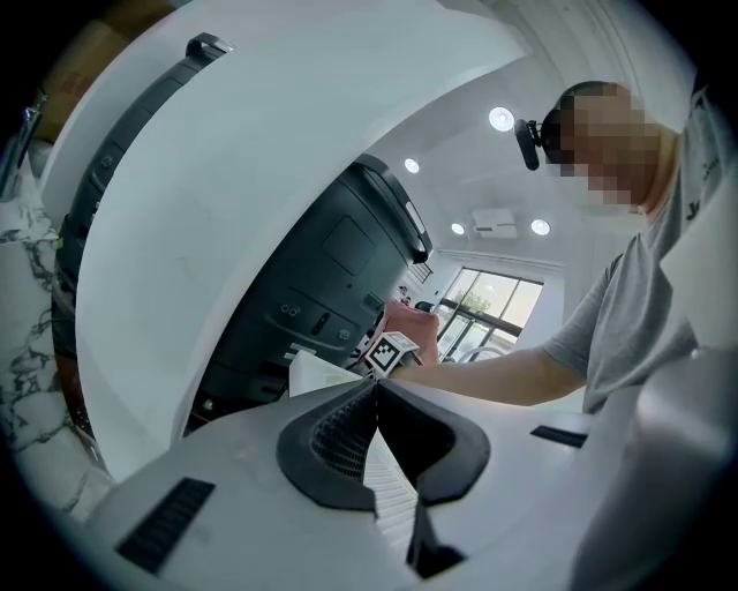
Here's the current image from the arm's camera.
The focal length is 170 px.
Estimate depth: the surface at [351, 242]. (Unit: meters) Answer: About 0.489m
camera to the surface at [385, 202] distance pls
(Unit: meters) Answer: About 0.482m
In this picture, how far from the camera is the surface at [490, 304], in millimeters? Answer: About 4909mm
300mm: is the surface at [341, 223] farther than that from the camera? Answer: Yes
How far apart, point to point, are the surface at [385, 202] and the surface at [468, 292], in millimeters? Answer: About 6286mm
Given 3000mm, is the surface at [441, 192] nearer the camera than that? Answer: No
